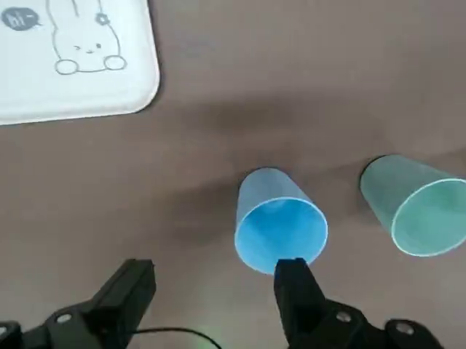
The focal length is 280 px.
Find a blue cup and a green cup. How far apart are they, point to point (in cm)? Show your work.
Blue cup: at (280, 225), depth ≈ 28.5 cm
Green cup: at (419, 221), depth ≈ 26.8 cm
Difference in the image plane ≈ 13.2 cm
Depth difference = 28.5 - 26.8 = 1.7 cm
Distance = sqrt(difference in the image plane^2 + depth difference^2) = sqrt(13.2^2 + 1.7^2) = 13.3 cm
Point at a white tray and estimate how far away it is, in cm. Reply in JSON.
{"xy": [78, 58], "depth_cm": 23.6}
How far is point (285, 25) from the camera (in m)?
0.237
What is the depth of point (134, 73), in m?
0.244
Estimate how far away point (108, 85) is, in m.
0.247
